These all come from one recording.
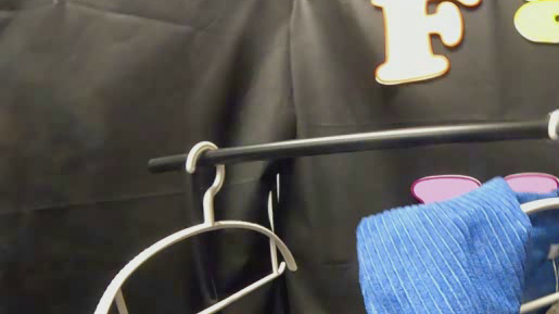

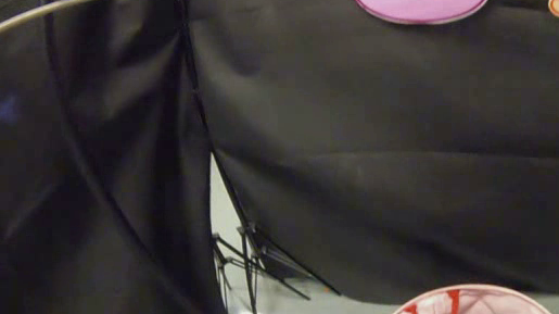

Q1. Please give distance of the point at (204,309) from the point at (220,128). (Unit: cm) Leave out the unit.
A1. 49.9

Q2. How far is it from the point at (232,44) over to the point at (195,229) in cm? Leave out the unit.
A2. 47.5

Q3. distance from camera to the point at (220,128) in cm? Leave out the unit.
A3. 80.3

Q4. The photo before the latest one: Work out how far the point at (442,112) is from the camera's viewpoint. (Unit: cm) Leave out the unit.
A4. 69.0

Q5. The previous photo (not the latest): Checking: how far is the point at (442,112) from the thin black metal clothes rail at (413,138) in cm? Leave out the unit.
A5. 48.7

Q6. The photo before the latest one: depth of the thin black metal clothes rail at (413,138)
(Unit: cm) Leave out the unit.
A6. 27.5

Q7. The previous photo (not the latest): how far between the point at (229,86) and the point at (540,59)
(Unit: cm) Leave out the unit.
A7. 70.9

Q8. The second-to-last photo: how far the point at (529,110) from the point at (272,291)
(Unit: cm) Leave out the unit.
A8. 75.7

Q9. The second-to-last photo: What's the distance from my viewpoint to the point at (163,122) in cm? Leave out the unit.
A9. 67.5

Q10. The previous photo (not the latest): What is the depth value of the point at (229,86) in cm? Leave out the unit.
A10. 81.9

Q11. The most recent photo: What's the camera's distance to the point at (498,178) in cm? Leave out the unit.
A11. 59.8

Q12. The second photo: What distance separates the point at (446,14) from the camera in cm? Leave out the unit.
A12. 50.7

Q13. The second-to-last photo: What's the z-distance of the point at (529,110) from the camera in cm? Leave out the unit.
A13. 57.2

